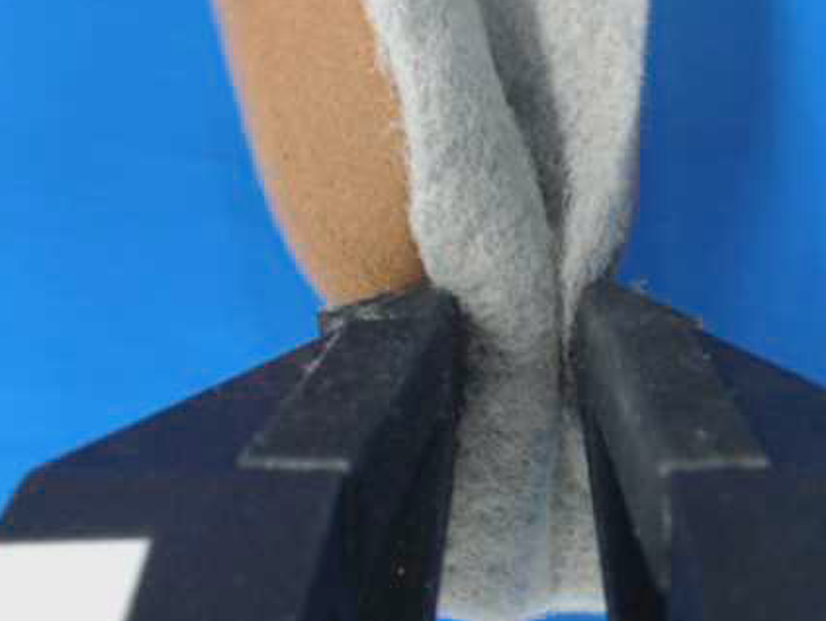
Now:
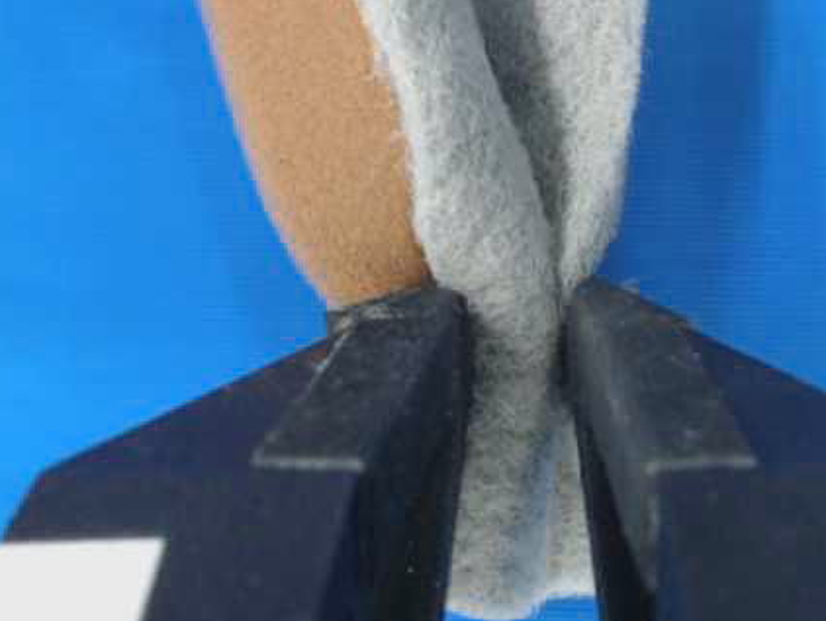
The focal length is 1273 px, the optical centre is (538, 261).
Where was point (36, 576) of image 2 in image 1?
on the gripper
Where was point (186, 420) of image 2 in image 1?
on the gripper
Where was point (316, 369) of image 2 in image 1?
on the gripper
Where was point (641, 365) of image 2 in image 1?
on the gripper
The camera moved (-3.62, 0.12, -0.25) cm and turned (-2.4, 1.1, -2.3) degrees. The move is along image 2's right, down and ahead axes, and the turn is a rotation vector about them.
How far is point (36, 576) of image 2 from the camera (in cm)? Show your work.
Match in image 1: it moves with the camera, so can't triangulate
Estimated depth: about 7.2 cm
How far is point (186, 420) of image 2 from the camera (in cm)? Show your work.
Match in image 1: it moves with the camera, so can't triangulate
Estimated depth: about 9.4 cm
